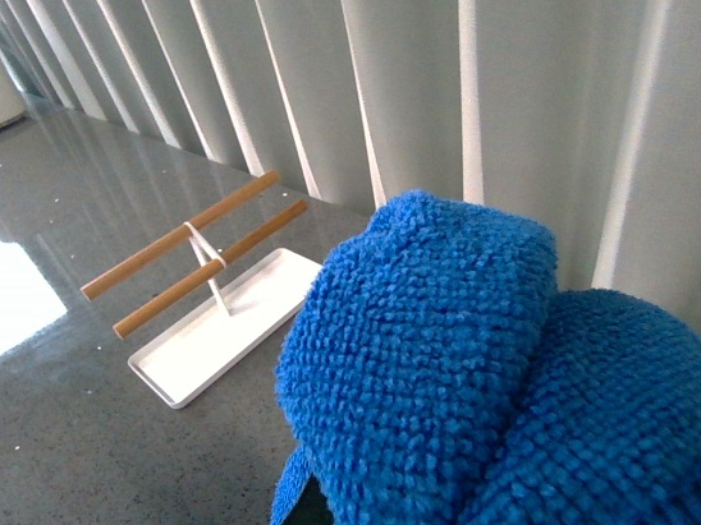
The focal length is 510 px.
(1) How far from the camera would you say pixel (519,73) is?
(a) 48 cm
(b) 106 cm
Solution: a
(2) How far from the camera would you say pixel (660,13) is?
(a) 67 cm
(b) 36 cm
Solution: b
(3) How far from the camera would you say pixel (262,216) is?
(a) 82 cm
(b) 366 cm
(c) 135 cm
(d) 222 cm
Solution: a
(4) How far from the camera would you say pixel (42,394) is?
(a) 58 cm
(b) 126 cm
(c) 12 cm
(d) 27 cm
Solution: a
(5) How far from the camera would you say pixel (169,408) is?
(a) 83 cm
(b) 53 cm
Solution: b
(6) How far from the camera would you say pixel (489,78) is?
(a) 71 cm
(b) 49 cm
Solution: b
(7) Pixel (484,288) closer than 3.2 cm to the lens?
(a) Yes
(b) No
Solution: b
